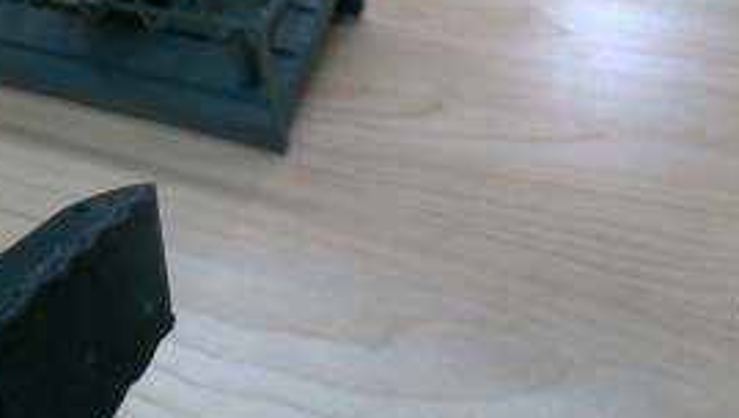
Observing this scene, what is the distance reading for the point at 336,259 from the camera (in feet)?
0.693

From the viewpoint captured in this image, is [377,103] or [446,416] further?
[377,103]

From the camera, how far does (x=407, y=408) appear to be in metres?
0.181

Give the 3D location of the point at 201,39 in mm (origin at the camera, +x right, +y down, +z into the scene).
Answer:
(-70, -71, 250)

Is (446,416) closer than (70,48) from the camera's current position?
Yes

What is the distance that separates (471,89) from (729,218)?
0.112 m

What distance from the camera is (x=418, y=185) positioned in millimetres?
226

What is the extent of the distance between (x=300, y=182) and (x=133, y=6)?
0.306ft

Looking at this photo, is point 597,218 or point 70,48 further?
point 70,48

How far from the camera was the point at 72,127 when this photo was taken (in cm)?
25.9

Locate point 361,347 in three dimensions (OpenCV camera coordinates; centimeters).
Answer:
(-0.2, 4.3, 19.2)

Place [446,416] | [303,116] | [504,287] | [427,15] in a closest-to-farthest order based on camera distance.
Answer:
[446,416], [504,287], [303,116], [427,15]

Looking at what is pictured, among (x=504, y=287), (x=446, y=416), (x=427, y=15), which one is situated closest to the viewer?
(x=446, y=416)

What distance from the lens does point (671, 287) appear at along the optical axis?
7.63 inches

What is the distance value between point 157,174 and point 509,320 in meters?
0.145

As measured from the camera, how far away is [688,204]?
0.212 m

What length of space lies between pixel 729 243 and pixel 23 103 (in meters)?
0.293

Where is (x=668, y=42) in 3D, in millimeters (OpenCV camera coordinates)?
(138, -76, 262)

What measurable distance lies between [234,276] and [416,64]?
0.405 feet

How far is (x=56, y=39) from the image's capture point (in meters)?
0.265

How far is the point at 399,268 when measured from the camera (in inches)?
8.16

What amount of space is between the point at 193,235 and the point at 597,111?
0.548 feet

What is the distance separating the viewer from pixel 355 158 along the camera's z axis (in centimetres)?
23.7
